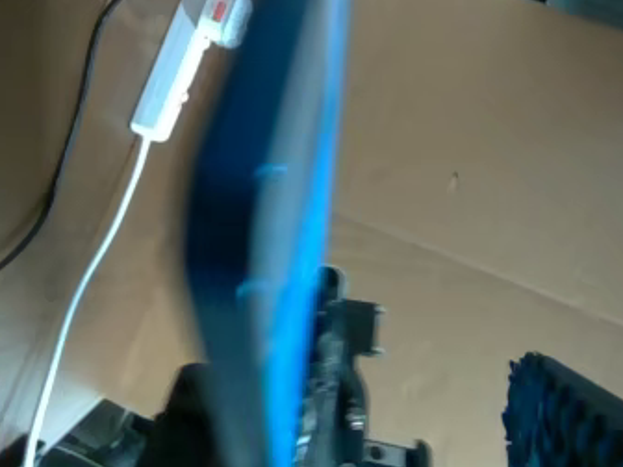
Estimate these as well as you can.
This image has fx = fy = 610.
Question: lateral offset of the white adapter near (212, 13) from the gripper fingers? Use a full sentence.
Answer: Seen from the wrist camera, the white adapter near (212, 13) is offset from the fingertips by 3.0 centimetres to the left.

